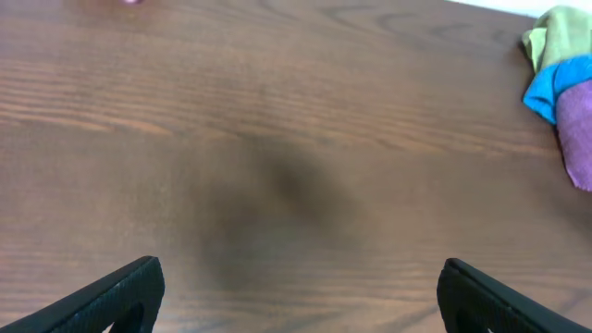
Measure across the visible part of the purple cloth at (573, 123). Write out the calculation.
Real span ≈ 14.7 cm
Edge pixels: (573, 86), (573, 183)
Span in the image = 183 - 86 = 97 px
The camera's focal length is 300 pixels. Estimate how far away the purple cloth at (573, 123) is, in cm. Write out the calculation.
Distance = focal length × real span / span in the image = 300 × 14.7 / 97 = 45.5 cm
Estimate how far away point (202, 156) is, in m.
0.32
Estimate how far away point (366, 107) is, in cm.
40.5
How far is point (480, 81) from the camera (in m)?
0.49
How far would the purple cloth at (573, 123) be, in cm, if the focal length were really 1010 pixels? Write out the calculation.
Distance = focal length × real span / span in the image = 1010 × 14.7 / 97 = 153.1 cm
